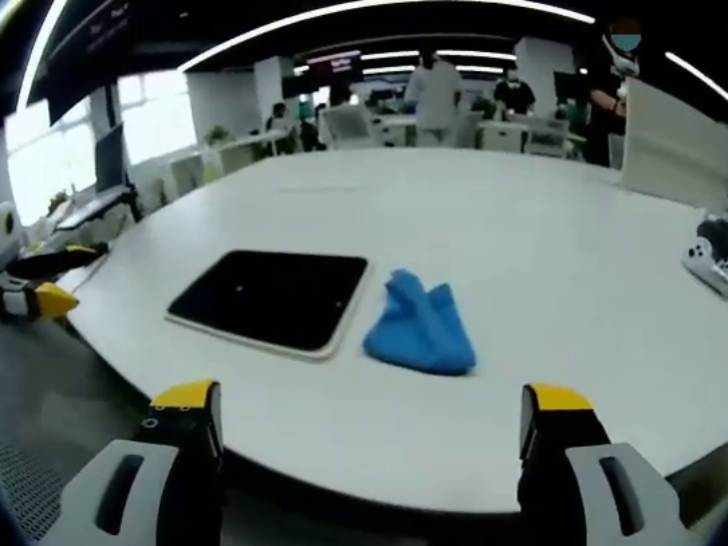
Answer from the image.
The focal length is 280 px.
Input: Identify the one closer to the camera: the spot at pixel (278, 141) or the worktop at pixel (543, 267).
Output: The closer one is the worktop at pixel (543, 267).
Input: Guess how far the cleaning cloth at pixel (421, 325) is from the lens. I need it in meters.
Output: Maybe 0.235 m.
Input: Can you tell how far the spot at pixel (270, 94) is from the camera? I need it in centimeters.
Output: Roughly 570.0 cm from the viewpoint.
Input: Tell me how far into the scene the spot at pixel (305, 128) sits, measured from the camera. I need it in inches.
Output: Approximately 171.1 in.
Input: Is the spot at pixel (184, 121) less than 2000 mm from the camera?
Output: no
